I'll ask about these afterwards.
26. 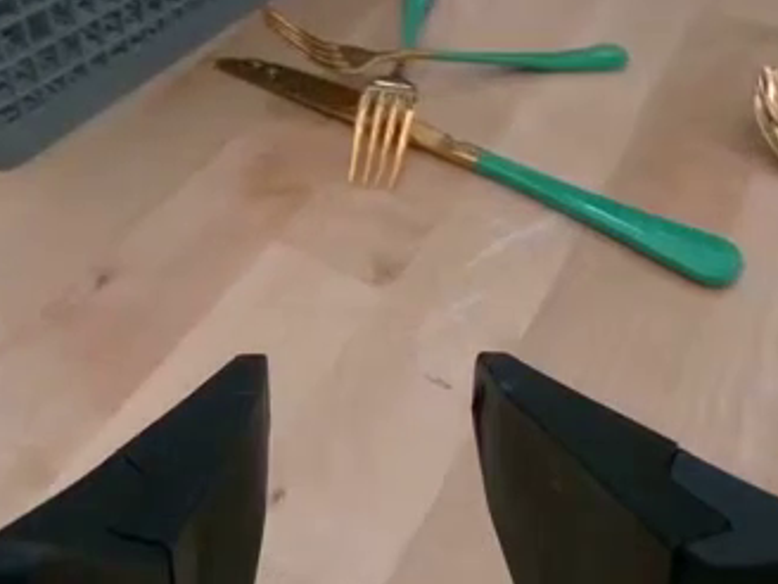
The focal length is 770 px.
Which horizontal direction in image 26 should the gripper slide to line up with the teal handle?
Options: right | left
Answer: right
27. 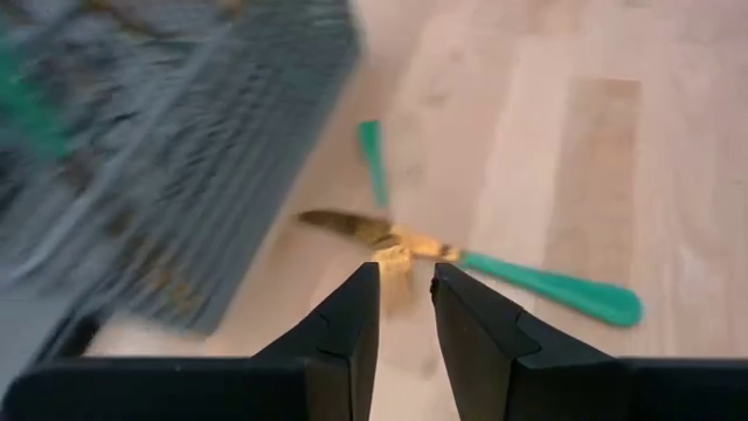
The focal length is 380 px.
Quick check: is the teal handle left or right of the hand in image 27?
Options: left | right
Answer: right
